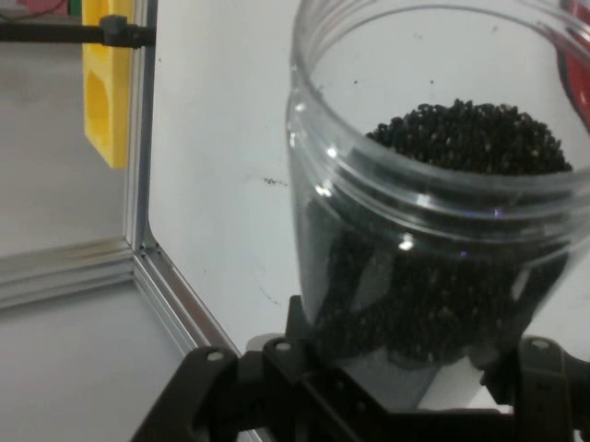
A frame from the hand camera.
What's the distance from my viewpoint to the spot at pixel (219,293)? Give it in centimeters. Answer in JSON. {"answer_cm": 63.7}
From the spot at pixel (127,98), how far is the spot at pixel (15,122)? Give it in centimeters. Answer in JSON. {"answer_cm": 58.6}
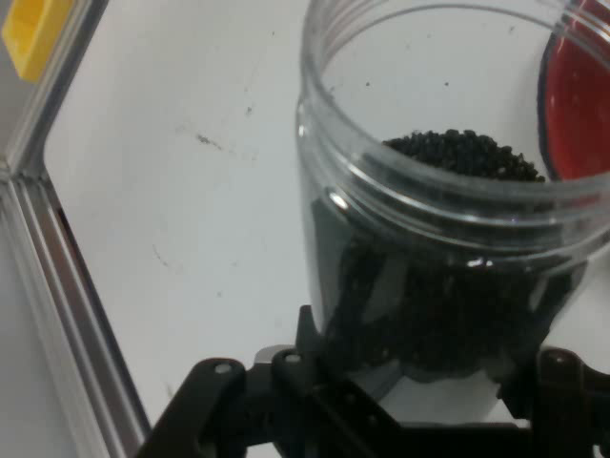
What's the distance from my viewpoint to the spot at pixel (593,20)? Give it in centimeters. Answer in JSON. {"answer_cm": 24.3}
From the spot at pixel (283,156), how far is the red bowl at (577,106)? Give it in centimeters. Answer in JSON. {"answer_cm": 23.1}
